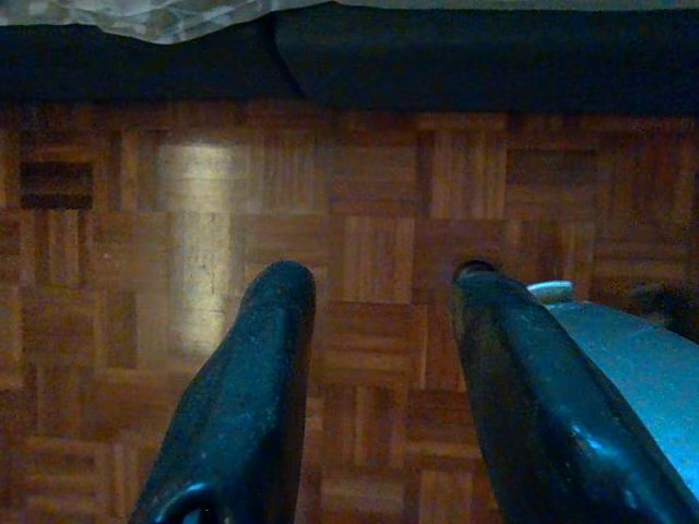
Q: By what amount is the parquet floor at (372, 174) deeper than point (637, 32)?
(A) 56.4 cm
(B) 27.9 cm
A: B
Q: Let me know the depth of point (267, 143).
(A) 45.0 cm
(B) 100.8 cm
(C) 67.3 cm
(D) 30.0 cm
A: C
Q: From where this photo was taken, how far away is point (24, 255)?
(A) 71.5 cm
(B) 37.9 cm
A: A
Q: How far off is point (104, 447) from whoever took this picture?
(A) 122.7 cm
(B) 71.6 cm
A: B
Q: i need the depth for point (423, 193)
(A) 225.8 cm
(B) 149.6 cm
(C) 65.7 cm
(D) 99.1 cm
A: C
